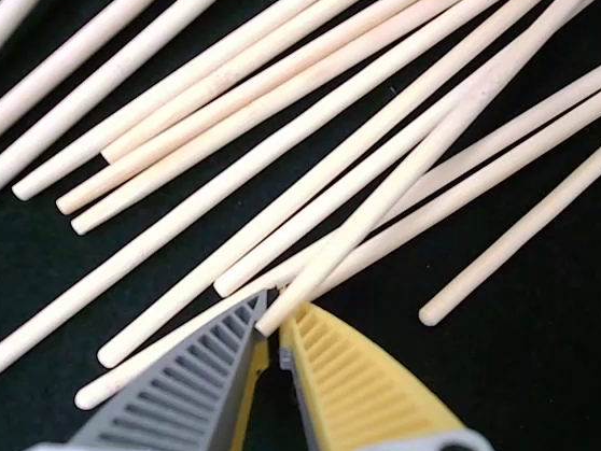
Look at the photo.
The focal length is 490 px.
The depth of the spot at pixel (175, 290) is 5.0 inches.
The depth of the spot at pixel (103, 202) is 5.0 inches.
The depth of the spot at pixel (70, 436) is 5.0 inches.
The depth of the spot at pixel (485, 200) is 5.2 inches.
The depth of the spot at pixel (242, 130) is 5.0 inches.
